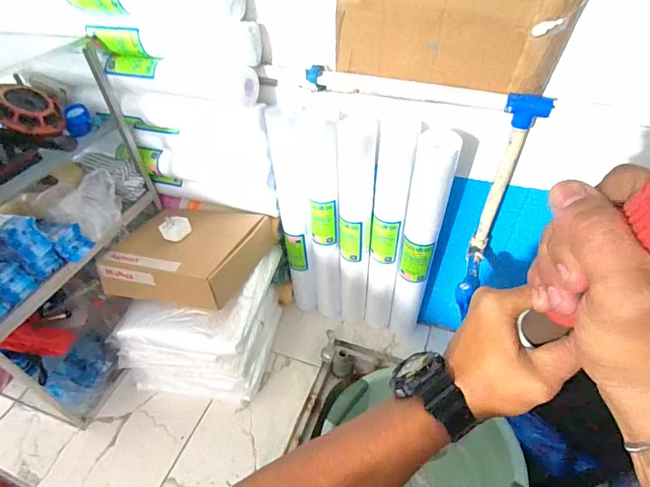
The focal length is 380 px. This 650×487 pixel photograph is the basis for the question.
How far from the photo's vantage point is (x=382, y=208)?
68.0 centimetres

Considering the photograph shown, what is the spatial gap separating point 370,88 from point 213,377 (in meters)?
0.587

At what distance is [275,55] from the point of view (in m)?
0.620

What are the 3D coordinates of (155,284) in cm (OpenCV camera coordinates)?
(-29.6, 7.2, 66.3)

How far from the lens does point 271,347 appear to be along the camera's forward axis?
0.853 m

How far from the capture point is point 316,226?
751 mm

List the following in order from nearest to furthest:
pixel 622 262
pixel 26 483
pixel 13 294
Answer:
pixel 622 262 < pixel 13 294 < pixel 26 483

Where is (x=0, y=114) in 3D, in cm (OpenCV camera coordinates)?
(-50.7, -20.2, 59.5)

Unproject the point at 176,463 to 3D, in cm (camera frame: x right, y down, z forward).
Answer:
(-28.2, 41.9, 72.3)

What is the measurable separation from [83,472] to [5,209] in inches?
19.74

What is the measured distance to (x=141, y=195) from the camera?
2.600 feet

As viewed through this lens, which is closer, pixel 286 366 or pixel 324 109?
pixel 324 109

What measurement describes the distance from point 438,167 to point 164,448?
2.359 ft

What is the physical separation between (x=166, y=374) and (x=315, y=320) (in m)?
0.344

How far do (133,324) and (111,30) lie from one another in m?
0.502

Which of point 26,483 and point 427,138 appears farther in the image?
point 26,483

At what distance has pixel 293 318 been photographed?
0.928 m

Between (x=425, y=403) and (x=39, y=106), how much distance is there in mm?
752

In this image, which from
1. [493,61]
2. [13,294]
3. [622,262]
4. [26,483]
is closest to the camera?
[622,262]

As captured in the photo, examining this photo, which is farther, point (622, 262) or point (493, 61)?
point (493, 61)

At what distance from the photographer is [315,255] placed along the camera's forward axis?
816 mm

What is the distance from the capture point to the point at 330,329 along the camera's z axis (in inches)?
34.94

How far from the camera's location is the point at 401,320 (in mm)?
848
